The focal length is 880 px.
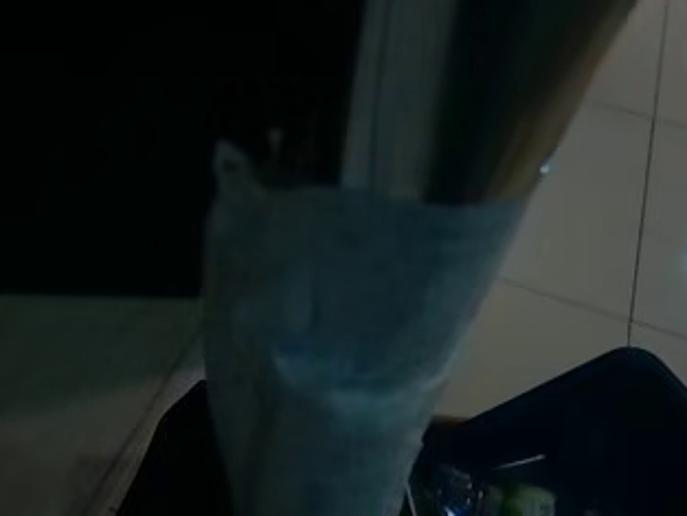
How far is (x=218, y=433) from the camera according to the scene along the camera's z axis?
0.218 feet

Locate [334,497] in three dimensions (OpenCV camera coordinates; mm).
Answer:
(-1, 16, 59)

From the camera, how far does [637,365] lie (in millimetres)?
628

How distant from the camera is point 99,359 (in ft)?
2.794

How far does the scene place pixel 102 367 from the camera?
0.846 m

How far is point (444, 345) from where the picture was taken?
6.0 cm

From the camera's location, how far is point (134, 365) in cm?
85.6

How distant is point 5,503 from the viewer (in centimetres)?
73.8

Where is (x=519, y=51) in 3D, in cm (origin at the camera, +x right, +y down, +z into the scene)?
(0.9, -1.1, 5.0)

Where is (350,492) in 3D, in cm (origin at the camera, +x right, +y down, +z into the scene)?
(0.0, 1.6, 5.9)

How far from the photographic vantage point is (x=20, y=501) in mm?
742

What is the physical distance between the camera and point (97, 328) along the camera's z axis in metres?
0.876
